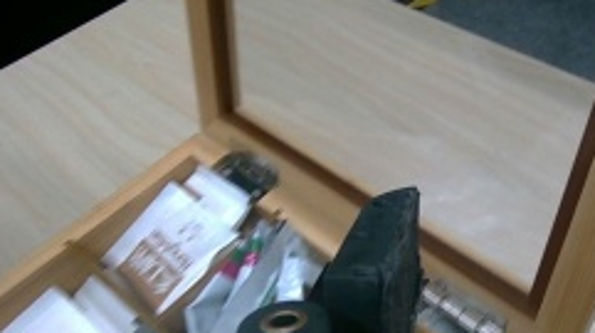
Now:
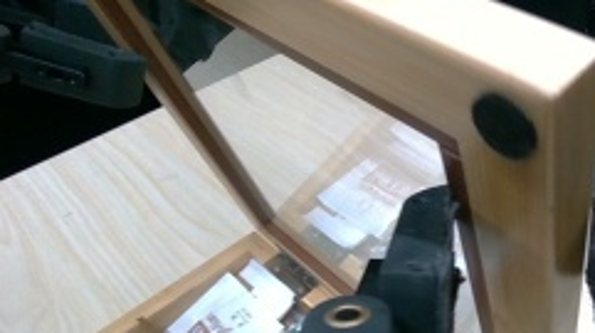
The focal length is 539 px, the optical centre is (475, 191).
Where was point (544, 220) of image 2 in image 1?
moved
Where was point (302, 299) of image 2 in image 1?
[259, 202]
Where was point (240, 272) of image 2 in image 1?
[186, 181]
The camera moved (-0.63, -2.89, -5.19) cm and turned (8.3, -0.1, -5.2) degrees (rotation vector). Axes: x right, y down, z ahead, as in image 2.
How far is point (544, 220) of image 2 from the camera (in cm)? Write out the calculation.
Same point in image 1: it moved, so can't triangulate
Depth ≈ 8.5 cm
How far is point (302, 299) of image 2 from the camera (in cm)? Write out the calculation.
Same point in image 1: (259, 202)
Lens distortion: small
Without the rotation = (259, 202) rotated by (-8.3, 0.1, 5.2) degrees = (254, 261)
Disparity in x = 254 - 302 = -48 px
Pixels from centre = 254 - 475 = -221 px
Depth = (focal length × move right - pixels from centre × move ahead) / disparity = (539 × (-0.63) - (-221) × (-5.19)) / (-48) = (-339.57 - 1146.99) / (-48) = -1486.56 / (-48) = 31.0 cm
